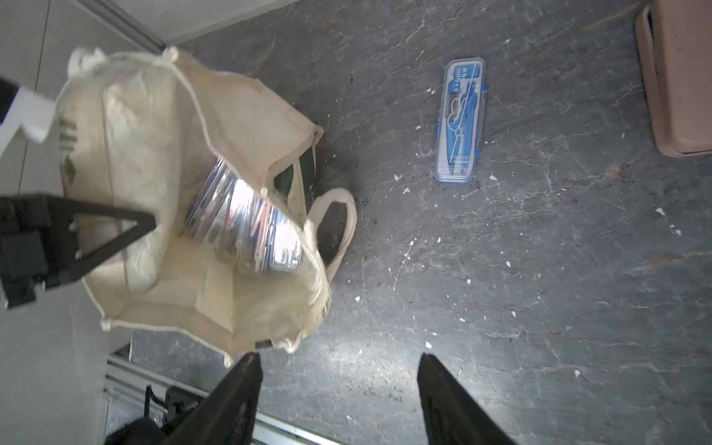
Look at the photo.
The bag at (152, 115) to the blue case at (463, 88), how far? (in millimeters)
370 millimeters
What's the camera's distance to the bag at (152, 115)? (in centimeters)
23.9 centimeters
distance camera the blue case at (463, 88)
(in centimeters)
34.1 centimeters
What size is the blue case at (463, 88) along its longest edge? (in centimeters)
16.3 centimeters
